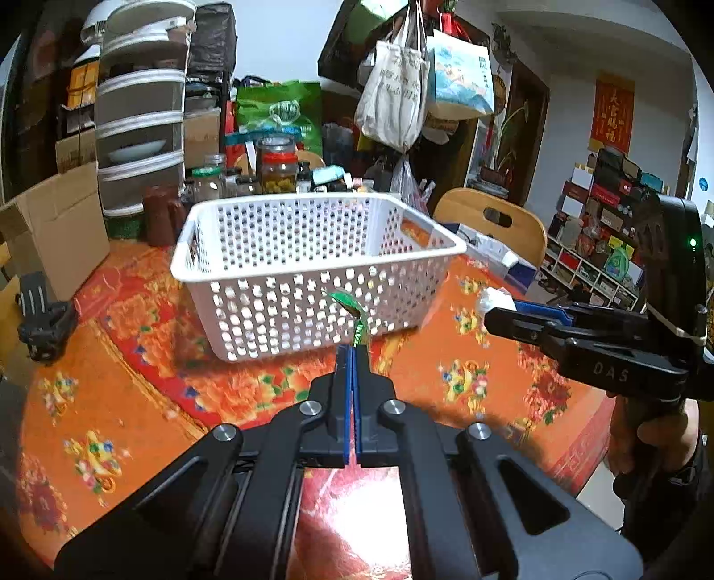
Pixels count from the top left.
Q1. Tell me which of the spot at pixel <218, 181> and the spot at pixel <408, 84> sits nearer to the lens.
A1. the spot at pixel <218, 181>

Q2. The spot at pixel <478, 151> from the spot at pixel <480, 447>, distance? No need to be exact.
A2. about 245 cm

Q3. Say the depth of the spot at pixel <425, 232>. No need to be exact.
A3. about 35 cm

